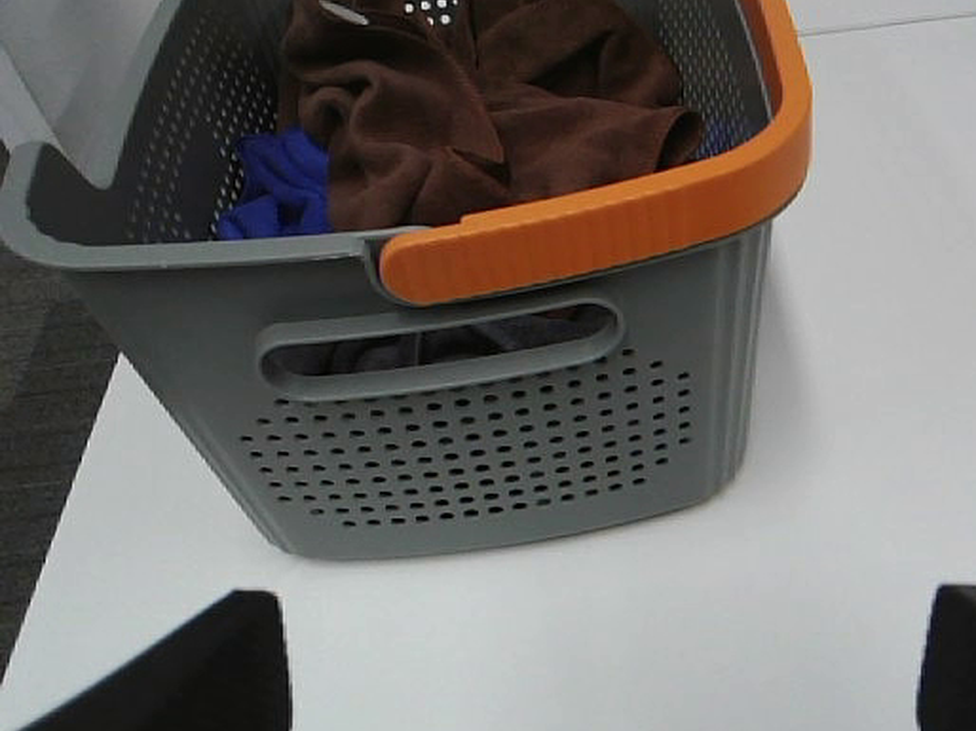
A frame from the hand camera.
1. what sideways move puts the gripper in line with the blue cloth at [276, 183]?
Left 160 mm
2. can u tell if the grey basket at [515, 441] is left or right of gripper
Left
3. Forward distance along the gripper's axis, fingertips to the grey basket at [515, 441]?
About 233 mm
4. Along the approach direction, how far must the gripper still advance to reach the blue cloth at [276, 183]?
About 386 mm
